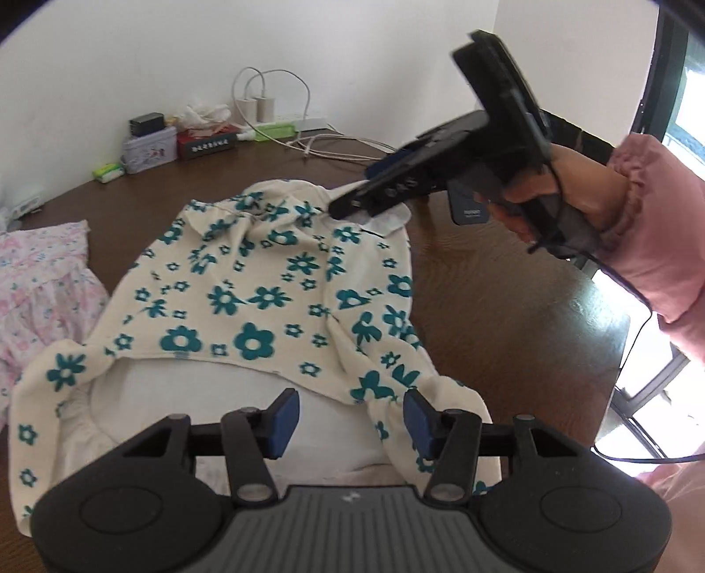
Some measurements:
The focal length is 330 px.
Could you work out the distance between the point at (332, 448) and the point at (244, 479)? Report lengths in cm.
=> 13.4
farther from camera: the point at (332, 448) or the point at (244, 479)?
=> point at (332, 448)
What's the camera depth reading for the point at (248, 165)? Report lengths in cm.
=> 48.2
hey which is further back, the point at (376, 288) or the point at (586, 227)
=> point at (376, 288)
